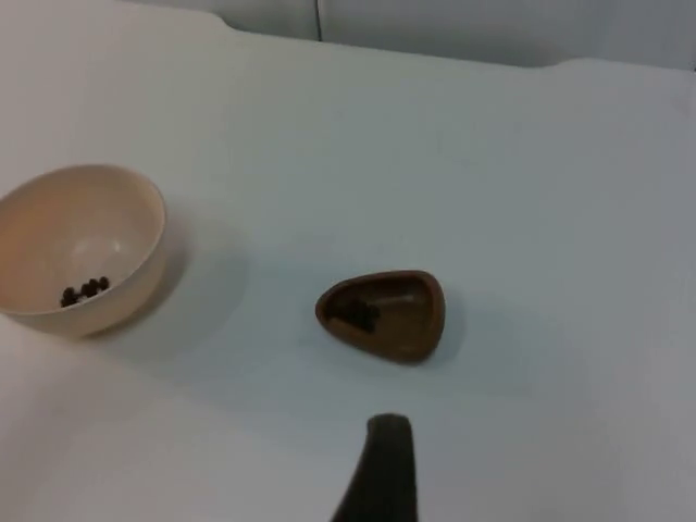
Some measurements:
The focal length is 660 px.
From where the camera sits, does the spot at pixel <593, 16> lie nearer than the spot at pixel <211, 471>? No
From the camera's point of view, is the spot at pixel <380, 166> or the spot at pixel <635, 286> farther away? spot at pixel <380, 166>
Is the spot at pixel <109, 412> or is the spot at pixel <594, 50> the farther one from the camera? spot at pixel <594, 50>
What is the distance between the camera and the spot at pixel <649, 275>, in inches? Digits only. 20.1
